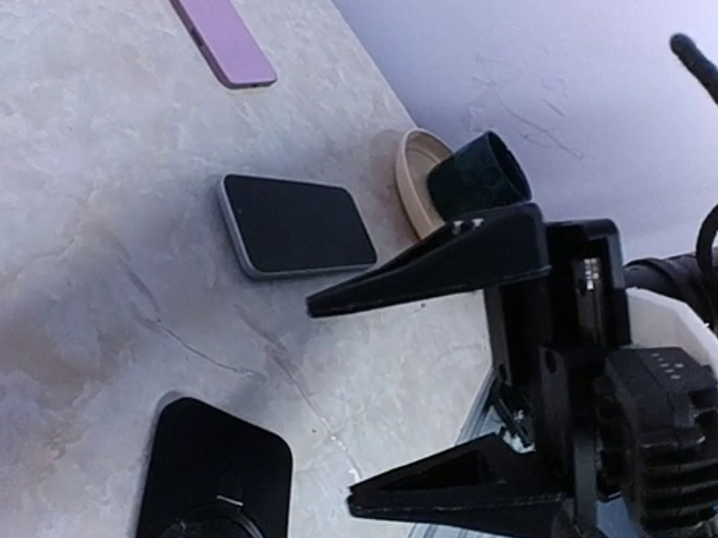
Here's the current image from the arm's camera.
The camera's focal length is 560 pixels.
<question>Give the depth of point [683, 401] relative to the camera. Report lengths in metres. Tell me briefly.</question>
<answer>The distance between the lens and point [683, 401] is 0.098 m.</answer>
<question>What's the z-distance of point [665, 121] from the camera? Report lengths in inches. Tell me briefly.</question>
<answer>In this image, the depth of point [665, 121] is roughly 24.4 in.</answer>
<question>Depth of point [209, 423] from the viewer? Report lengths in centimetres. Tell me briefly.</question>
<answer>Point [209, 423] appears at a camera distance of 25.6 cm.</answer>
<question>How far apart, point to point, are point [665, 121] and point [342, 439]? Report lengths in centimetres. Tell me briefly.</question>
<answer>Between point [665, 121] and point [342, 439], the distance is 57.2 cm.</answer>
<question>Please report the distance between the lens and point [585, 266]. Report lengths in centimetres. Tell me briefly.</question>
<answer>Point [585, 266] sits 17.1 cm from the camera.</answer>
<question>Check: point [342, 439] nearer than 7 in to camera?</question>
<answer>no</answer>
